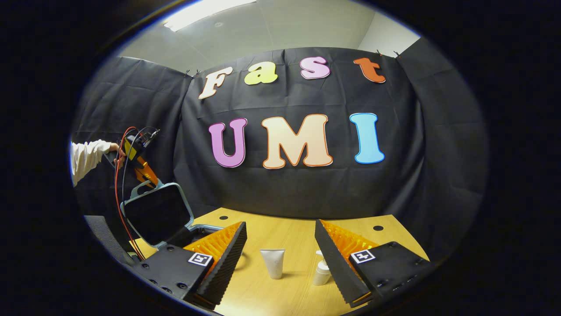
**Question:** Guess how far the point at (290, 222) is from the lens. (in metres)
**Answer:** The camera is 0.741 meters from the point at (290, 222).

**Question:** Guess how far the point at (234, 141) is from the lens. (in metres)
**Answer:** The camera is 0.812 meters from the point at (234, 141).

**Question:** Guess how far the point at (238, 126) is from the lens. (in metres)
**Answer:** The camera is 0.789 meters from the point at (238, 126).

